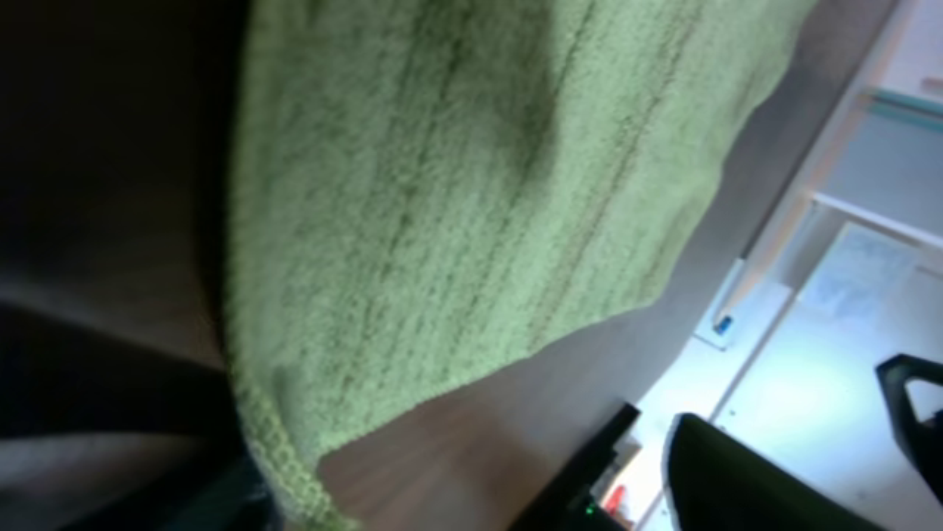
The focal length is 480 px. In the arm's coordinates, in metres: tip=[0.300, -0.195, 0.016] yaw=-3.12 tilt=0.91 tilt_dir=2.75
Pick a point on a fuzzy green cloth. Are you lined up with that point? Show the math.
Fuzzy green cloth: pixel (486, 139)
Where the gripper would land if it went straight down: (382, 363)
Offset right in the picture ≈ 0.035 m
Offset up in the picture ≈ 0.041 m
Picture right, in the arm's axes = (cos(yaw), sin(yaw)) = (cos(-3.12), sin(-3.12)) = (-1.000, -0.022)
Picture up, in the arm's axes = (-sin(yaw), cos(yaw)) = (0.022, -1.000)
Move = offset right * picture right + offset up * picture up = 0.035 * (-1.000, -0.022) + 0.041 * (0.022, -1.000) = (-0.034, -0.042) m
Goal = tip + move = (0.300, -0.195) + (-0.034, -0.042) = (0.266, -0.237) m
Length of the move = sqrt((-0.034)^2 + (-0.042)^2) = 0.054 m
Lined up (within 0.02 m)? 0.054 >= 0.02, so no
